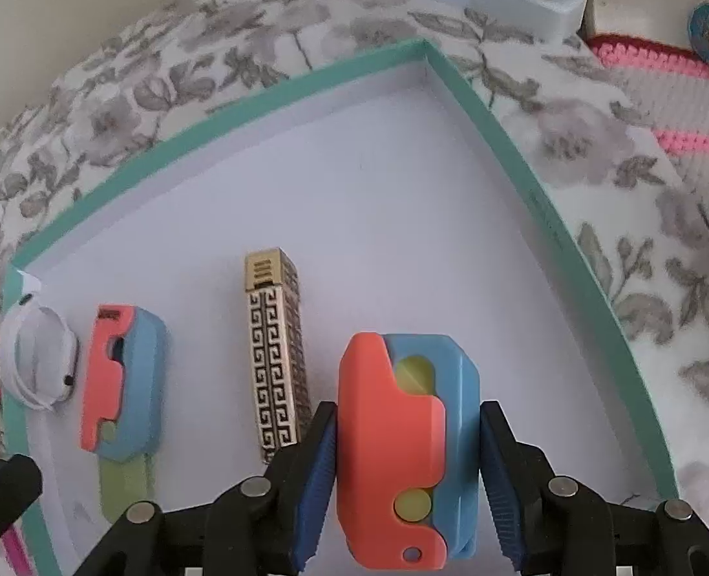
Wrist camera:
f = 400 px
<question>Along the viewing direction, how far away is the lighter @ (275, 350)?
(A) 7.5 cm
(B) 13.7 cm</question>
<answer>B</answer>
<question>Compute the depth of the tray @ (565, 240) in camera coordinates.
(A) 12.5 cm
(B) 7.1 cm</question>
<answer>A</answer>
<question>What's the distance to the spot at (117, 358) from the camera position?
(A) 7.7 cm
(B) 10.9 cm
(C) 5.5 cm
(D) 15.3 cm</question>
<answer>D</answer>
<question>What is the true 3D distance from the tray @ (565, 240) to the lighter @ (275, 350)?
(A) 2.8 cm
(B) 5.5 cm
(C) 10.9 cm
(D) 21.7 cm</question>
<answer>C</answer>
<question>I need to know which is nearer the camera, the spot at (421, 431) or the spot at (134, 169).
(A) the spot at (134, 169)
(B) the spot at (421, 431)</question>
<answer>B</answer>
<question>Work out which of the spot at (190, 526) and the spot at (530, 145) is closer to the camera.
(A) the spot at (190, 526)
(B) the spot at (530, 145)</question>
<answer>A</answer>
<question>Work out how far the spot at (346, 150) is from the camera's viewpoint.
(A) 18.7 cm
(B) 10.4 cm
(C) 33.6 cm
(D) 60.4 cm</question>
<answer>A</answer>
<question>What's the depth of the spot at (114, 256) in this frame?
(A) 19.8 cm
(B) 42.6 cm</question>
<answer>A</answer>
